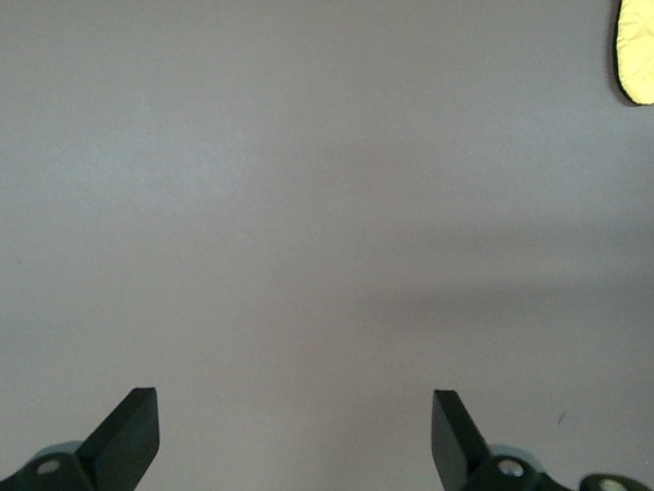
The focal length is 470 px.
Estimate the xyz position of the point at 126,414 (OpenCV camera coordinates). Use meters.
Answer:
(-0.057, 0.048, 0.132)

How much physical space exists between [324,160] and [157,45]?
25.0 centimetres

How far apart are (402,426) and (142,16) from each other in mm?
624

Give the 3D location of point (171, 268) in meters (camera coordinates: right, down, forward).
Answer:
(-0.201, 0.029, 0.597)

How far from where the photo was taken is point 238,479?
631mm

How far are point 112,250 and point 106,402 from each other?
205 millimetres

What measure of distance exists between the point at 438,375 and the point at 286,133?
14.68 inches

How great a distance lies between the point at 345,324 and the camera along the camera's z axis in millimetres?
610

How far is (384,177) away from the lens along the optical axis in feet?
1.94

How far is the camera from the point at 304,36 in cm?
57.0

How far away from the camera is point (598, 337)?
62.1 cm

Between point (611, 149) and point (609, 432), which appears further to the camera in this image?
point (609, 432)

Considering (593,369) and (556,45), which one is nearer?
(556,45)

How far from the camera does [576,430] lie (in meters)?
0.64

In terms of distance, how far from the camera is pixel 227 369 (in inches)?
24.14

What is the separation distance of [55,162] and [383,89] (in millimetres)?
422

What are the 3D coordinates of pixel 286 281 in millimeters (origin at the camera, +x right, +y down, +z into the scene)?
(-53, 46, 602)

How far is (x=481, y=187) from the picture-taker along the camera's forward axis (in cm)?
59.5

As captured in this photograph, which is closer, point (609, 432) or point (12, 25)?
point (12, 25)

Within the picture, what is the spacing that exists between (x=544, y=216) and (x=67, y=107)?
0.62 metres

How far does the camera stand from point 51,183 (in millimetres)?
582
